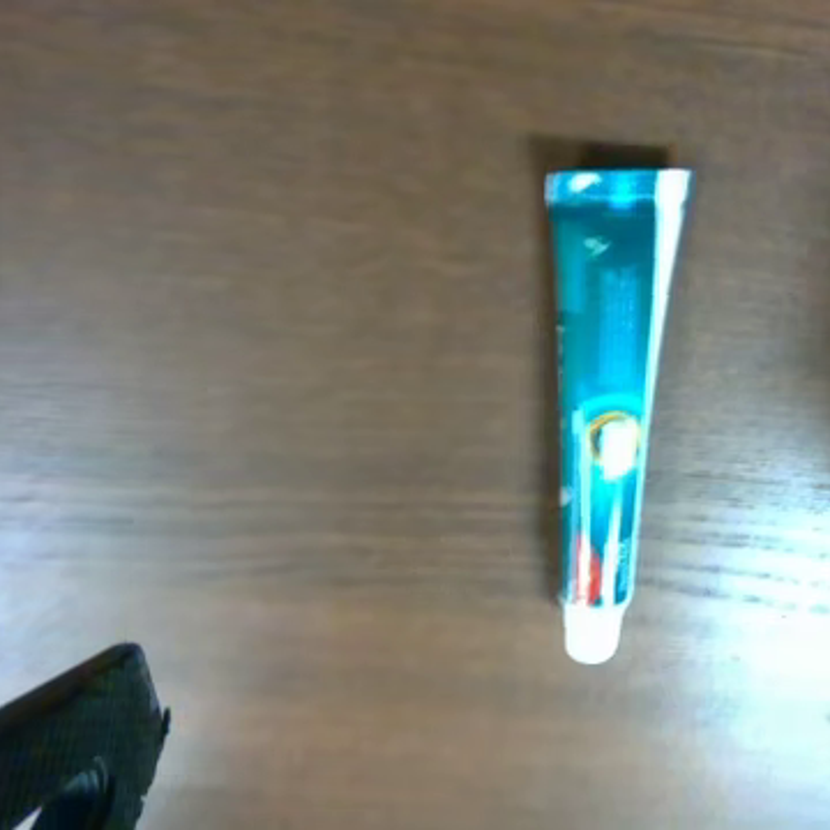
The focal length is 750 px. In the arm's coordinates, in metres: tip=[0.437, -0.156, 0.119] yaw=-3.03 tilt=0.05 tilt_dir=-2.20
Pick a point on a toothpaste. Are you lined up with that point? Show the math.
Toothpaste: at (607, 395)
Spot straight below the gripper: (505, 354)
Error right in the picture ≈ 0.027 m
Error up in the picture ≈ -0.005 m
Picture right, in the arm's axes = (cos(yaw), sin(yaw)) = (cos(-3.03), sin(-3.03)) = (-0.994, -0.111)
Picture up, in the arm's axes = (-sin(yaw), cos(yaw)) = (0.111, -0.994)
Move = error right * picture right + error up * picture up = 0.027 * (-0.994, -0.111) + (-0.005) * (0.111, -0.994) = (-0.027, 0.002) m
Goal = tip + move = (0.437, -0.156) + (-0.027, 0.002) = (0.410, -0.154) m
Distance to move = sqrt((-0.027)^2 + 0.002^2) = 0.027 m
Lined up (within 0.02 m)? 0.027 >= 0.02, so no
